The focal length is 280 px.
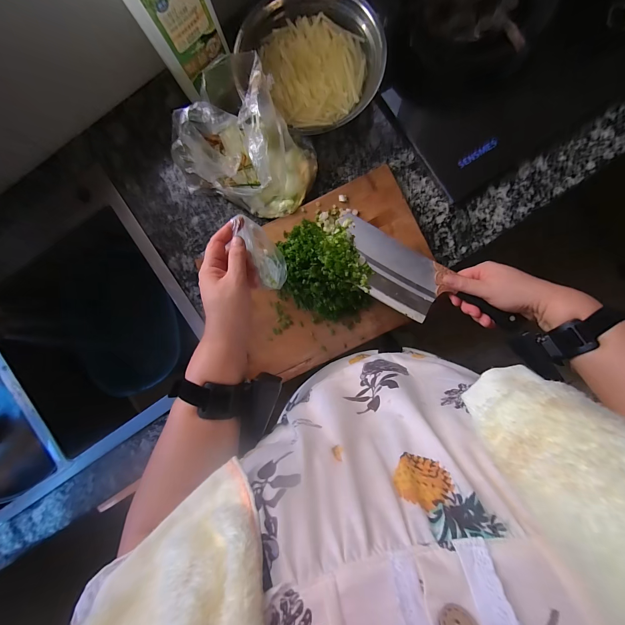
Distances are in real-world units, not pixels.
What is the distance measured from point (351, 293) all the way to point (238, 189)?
250mm

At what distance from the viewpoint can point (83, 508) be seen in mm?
536

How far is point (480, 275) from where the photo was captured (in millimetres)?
390

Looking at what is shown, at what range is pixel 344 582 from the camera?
13.5cm

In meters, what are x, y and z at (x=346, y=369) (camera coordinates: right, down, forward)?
(0.040, 0.067, 0.332)

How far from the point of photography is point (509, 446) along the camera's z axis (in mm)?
146

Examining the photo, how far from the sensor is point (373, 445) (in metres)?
0.201

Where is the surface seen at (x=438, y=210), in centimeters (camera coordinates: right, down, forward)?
(21.9, -17.6, 49.4)

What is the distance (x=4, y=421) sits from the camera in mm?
616

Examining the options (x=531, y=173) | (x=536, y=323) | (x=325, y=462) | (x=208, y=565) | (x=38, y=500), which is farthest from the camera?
(x=38, y=500)

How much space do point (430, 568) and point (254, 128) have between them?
501 millimetres

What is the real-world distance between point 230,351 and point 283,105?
1.331ft

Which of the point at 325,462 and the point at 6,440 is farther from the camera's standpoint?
the point at 6,440

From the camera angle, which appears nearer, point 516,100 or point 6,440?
point 516,100

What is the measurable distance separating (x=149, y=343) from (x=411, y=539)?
702 mm

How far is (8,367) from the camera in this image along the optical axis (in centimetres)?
54.8

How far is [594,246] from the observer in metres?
1.237

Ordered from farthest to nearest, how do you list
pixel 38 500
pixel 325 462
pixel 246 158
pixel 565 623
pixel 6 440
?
pixel 6 440 > pixel 38 500 > pixel 246 158 > pixel 325 462 > pixel 565 623

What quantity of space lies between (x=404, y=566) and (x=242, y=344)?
0.235 meters

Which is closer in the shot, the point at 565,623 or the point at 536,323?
the point at 565,623

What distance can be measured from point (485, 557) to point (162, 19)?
0.602 meters

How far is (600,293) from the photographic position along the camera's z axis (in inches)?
50.30

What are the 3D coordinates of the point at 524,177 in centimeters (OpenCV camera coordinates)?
(36.2, -23.1, 48.7)
